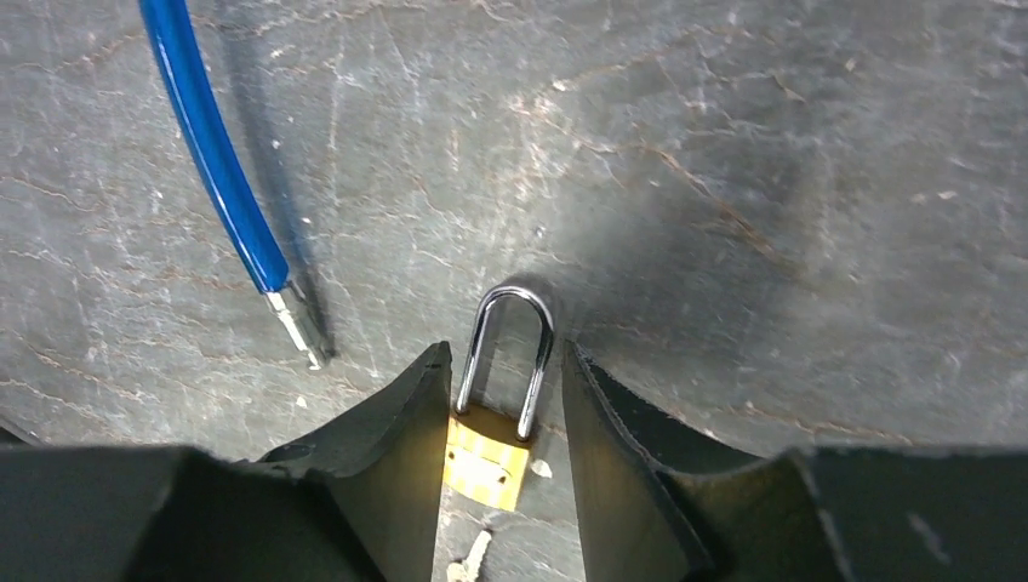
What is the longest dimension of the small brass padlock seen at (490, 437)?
My estimate is 7.3 cm.

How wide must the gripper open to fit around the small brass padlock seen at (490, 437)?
The small brass padlock seen at (490, 437): about 2.5 cm.

